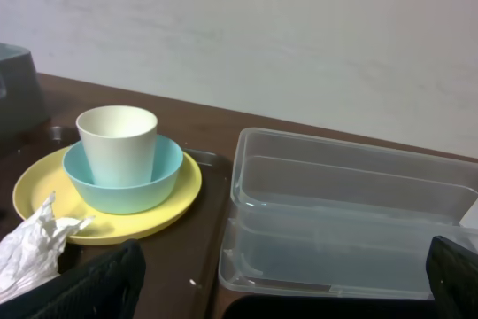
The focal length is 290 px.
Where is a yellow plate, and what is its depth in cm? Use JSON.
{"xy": [111, 229], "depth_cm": 28.6}
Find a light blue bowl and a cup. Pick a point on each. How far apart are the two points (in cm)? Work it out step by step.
Light blue bowl: at (132, 199), depth ≈ 29.1 cm
Cup: at (116, 127), depth ≈ 31.5 cm
Offset across the image ≈ 8.2 cm
Depth offset = 31.5 - 29.1 = 2.4 cm
Straight-line distance = sqrt(offset across the image^2 + depth offset^2) = sqrt(8.2^2 + 2.4^2) = 8.5 cm
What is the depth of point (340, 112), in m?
0.602
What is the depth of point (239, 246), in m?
0.251
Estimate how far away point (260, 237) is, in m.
0.237
